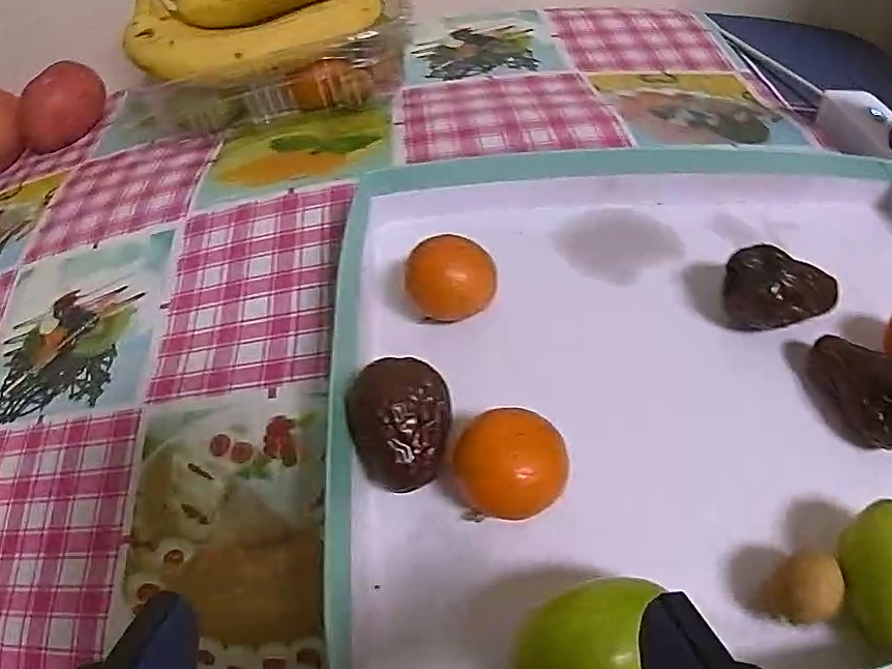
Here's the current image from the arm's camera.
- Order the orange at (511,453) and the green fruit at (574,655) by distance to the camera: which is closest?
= green fruit
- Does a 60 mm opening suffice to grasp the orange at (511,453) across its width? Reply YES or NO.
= YES
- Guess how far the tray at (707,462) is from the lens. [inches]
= 8
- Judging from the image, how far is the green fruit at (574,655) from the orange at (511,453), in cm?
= 6
